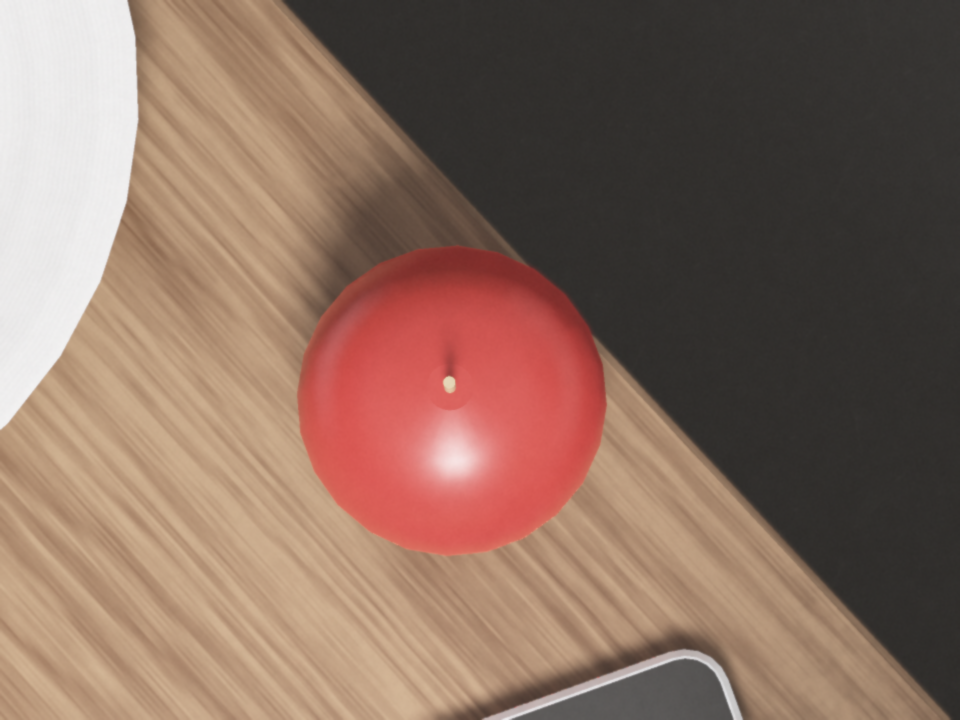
### Out of the surface at (798, 379) and the surface at (430, 391), which is closer in?
the surface at (430, 391)

### Quick one: depth of the surface at (654, 391), in cm?
~153.0cm

### Along the viewing direction, how far away is the surface at (585, 306), in cm?
~153.6cm

### What is the distance between the surface at (573, 456) and the surface at (430, 391), measured point to point, in cm?
~3.7cm

### How far is the surface at (403, 511) from where the picture was taken, in cm?
~56.5cm

### Need depth of the surface at (573, 456) from the camera. Give it in cm.
~57.0cm

### Give the depth of the surface at (431, 550) relative to the camera. Give it in cm.
~57.9cm

